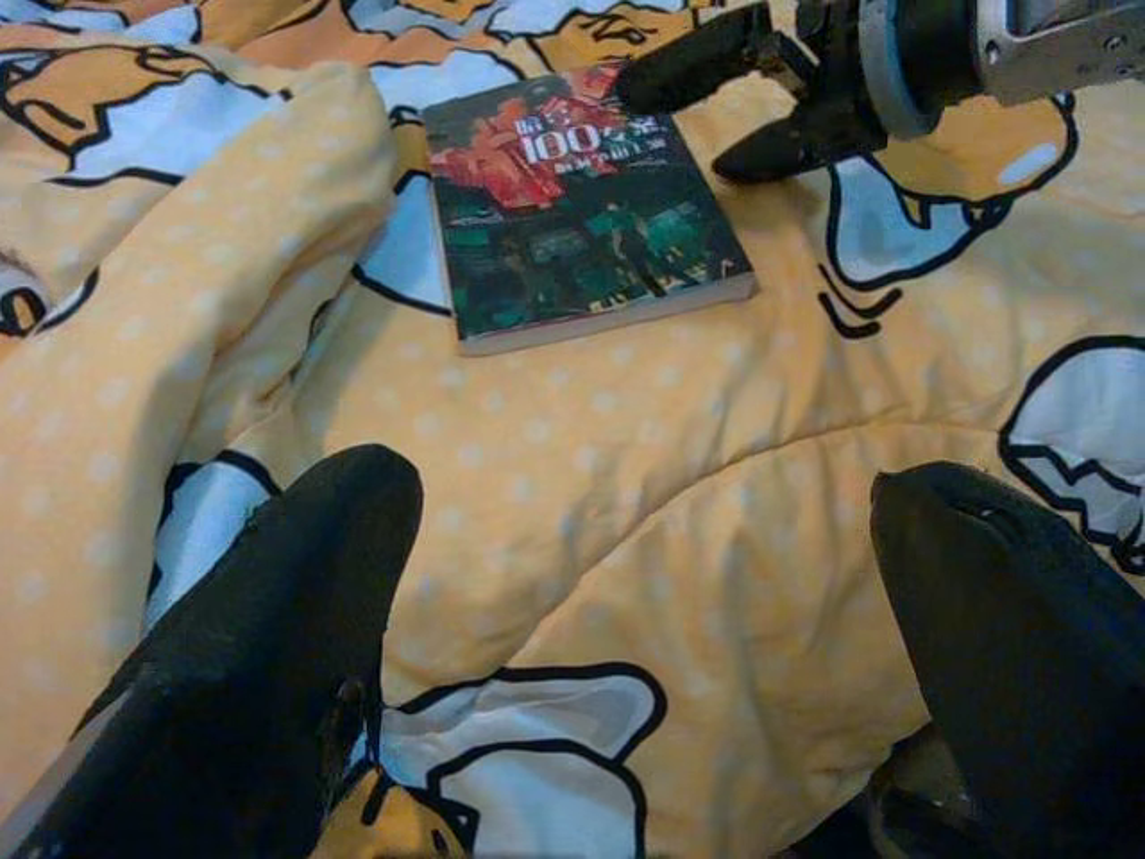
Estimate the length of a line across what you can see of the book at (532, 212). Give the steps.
Actual size ~ 14.3 cm
Edges: (439, 234), (701, 173)
Size in pixels = sqrt((701 - 439)**2 + (234 - 173)**2) = 269 px
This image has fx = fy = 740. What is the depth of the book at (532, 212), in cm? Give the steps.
Distance = focal length * actual size / size in pixels = 740 * 14.3 / 269 = 39.3 cm
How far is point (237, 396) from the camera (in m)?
0.286
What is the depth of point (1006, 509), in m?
0.081
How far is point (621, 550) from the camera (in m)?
0.298
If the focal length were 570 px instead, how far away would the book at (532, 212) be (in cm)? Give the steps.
Distance = focal length * actual size / size in pixels = 570 * 14.3 / 269 = 30.3 cm
